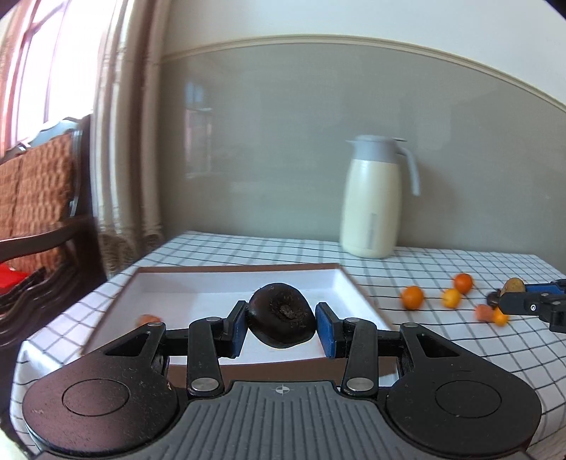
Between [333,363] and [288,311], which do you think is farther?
[333,363]

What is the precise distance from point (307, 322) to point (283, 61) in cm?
70.6

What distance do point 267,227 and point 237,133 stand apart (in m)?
0.274

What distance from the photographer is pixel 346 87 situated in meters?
0.592

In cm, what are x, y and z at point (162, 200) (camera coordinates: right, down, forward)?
(-37.8, -13.9, 75.8)

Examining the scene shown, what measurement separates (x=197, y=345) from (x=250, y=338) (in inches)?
9.75

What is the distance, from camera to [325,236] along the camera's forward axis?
0.716 m

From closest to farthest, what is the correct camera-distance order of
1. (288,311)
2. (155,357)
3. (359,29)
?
(155,357)
(288,311)
(359,29)

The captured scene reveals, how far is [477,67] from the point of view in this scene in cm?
48.6

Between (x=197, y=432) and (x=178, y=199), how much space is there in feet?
2.584

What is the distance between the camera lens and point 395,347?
91 mm

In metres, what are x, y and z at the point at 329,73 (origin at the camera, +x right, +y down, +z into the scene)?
(0.122, -0.452, 0.586)

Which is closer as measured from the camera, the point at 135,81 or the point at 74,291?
the point at 135,81

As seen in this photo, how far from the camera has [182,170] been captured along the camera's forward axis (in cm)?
72.2

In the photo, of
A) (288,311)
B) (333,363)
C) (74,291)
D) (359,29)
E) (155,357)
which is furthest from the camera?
(74,291)

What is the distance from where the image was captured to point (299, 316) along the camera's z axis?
0.135 m

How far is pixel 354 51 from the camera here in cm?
55.4

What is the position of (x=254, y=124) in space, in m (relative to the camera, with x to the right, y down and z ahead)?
(-0.077, -0.324, 0.658)

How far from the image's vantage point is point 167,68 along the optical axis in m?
0.633

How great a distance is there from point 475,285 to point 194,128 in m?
0.819

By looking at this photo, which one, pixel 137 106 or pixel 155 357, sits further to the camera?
pixel 137 106

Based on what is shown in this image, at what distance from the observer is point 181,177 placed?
2.392 ft

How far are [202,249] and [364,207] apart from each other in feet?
1.255
